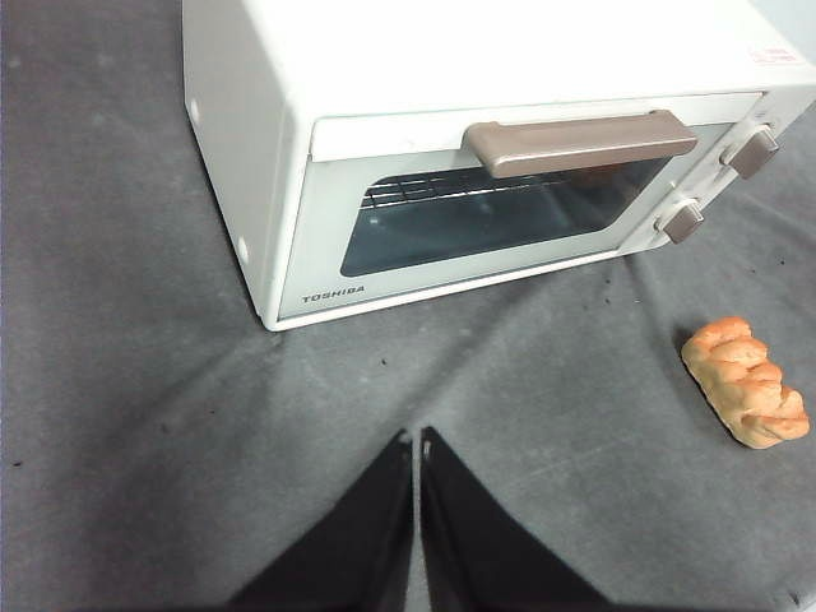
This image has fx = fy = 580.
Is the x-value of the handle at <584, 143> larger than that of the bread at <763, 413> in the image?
no
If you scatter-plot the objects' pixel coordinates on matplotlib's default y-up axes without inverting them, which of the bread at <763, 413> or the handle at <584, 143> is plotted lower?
the handle
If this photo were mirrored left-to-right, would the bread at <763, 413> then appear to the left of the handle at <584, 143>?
yes
